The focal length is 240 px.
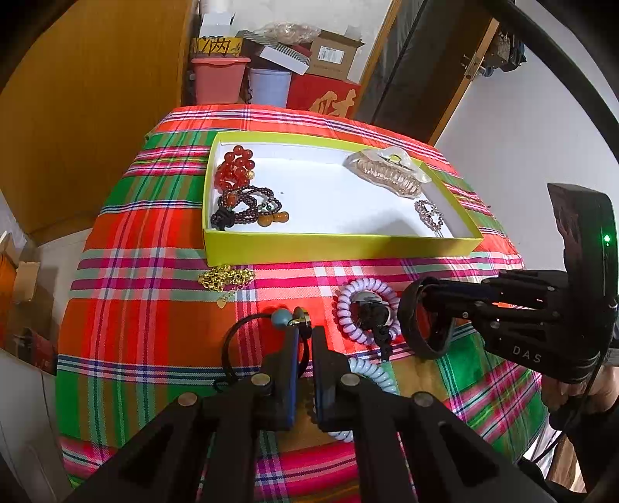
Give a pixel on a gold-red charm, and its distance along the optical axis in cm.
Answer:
(300, 315), 13.4 cm

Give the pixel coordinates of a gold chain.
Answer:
(226, 276)

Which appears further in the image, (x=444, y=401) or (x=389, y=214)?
(x=389, y=214)

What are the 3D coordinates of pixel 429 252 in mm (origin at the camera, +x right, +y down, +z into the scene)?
(116, -17, 204)

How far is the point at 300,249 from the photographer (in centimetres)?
15.6

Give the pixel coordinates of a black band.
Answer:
(421, 320)

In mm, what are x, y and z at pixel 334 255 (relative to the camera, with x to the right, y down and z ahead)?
(20, -11, 172)

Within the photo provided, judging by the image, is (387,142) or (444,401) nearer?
(444,401)

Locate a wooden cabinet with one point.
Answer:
(96, 97)

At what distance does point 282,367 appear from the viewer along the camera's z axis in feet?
0.276

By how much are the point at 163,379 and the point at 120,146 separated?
2.454 ft

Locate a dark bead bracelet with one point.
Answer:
[247, 207]

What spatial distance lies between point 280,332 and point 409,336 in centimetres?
8.4

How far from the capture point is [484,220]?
12.38 inches

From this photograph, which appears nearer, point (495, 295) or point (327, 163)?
point (495, 295)

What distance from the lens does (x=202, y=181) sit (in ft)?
0.655

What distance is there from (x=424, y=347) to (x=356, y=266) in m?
0.081

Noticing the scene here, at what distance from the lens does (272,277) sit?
161 mm

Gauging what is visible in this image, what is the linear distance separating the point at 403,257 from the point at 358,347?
0.321 feet

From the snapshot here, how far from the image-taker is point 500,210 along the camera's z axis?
50.99 inches

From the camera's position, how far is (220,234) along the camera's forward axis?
128mm

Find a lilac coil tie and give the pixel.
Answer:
[366, 310]

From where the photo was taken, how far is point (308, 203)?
0.692ft
